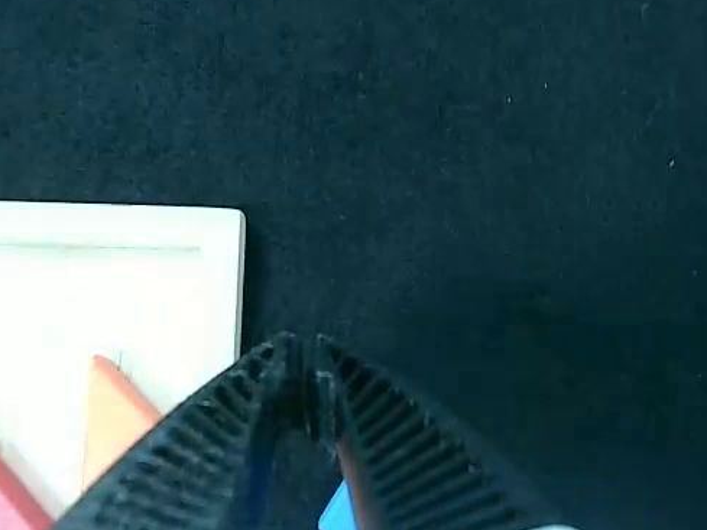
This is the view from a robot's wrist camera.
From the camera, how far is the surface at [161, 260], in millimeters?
178
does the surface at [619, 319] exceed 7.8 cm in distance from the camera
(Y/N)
Y
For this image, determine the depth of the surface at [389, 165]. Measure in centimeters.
18.3
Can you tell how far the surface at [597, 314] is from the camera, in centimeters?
17.7
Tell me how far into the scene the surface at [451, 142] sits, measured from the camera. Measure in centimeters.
18.5
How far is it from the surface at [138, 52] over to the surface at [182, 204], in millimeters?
47
